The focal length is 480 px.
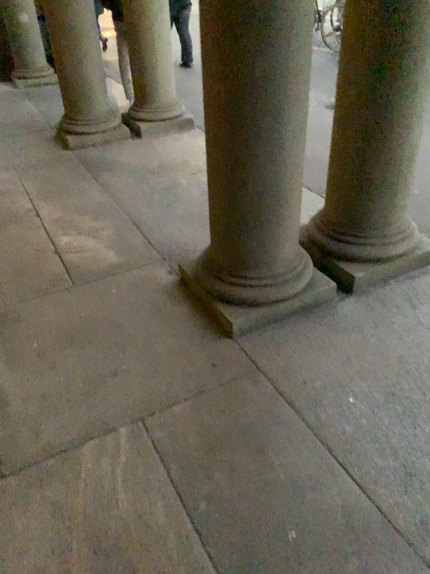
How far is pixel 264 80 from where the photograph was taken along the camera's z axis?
1691 millimetres

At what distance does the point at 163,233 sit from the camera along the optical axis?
293 cm

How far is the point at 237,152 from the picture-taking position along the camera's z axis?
184 cm

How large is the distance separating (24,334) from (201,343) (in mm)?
817

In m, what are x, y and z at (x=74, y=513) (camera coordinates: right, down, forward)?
(-0.43, 0.71, 1.45)

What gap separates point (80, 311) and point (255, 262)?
0.88 metres

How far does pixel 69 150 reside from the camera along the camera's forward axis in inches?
169

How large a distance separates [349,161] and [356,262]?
50 centimetres

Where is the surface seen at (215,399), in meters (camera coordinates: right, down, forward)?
(0.00, 0.45, 1.81)

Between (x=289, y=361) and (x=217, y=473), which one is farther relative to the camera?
(x=289, y=361)

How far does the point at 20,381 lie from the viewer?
1931 millimetres

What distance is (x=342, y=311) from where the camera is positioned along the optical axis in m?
2.25

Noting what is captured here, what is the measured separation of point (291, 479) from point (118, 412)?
2.19 feet

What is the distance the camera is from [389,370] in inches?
75.6

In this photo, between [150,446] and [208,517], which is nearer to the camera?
[208,517]

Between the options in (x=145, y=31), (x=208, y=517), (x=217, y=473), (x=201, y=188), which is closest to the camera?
(x=208, y=517)

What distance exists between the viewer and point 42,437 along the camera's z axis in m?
1.70

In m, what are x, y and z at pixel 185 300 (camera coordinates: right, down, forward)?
(-0.14, 0.10, 2.35)

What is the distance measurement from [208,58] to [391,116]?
894mm

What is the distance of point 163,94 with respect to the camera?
4.53 meters

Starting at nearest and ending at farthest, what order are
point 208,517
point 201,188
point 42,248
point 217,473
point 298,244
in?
point 208,517
point 217,473
point 298,244
point 42,248
point 201,188

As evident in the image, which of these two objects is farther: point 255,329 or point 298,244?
point 298,244

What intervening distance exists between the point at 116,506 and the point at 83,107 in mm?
3684
